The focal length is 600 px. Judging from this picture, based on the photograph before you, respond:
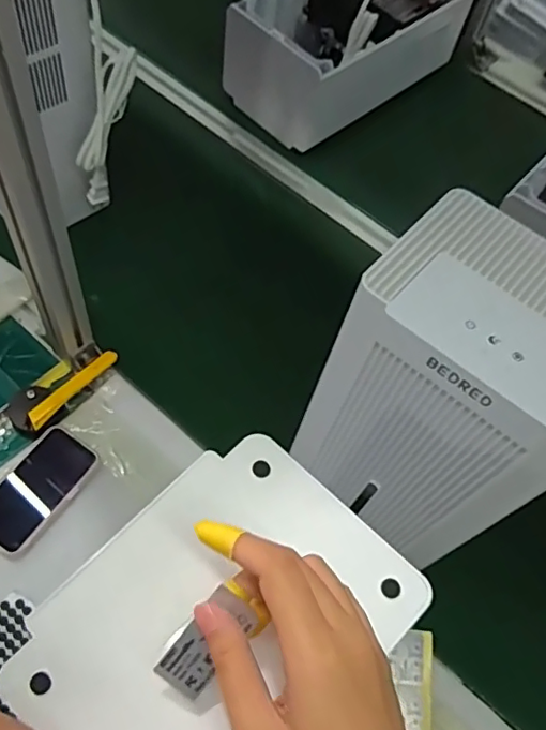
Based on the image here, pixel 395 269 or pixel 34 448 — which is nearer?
pixel 395 269

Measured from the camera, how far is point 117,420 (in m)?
0.711

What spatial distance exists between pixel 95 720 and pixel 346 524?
16.0 centimetres

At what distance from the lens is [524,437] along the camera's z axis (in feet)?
1.340

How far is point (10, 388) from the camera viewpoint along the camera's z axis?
723 mm

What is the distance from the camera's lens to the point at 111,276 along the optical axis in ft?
2.731

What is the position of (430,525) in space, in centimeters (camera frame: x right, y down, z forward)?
(14.5, 14.9, 55.6)

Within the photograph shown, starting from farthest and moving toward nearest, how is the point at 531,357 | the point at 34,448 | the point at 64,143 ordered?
1. the point at 64,143
2. the point at 34,448
3. the point at 531,357

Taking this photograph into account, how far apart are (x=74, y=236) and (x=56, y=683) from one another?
0.733 m

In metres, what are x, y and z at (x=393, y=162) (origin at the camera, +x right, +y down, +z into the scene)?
(0.259, -0.434, 1.427)

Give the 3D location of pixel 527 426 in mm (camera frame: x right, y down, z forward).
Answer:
(162, 41, 401)

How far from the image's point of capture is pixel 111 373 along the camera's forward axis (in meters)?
0.735

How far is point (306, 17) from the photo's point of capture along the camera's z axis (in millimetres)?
1095

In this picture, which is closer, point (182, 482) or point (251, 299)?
point (182, 482)

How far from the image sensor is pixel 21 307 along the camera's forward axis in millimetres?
792

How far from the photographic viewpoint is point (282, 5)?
3.447ft

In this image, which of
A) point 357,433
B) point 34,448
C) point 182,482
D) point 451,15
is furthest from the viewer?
point 451,15

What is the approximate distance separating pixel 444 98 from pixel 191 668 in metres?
1.317

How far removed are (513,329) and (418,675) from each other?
0.390 metres

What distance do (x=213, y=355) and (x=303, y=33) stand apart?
1.898 ft

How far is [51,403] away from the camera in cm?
71.2

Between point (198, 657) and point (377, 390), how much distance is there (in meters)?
0.275
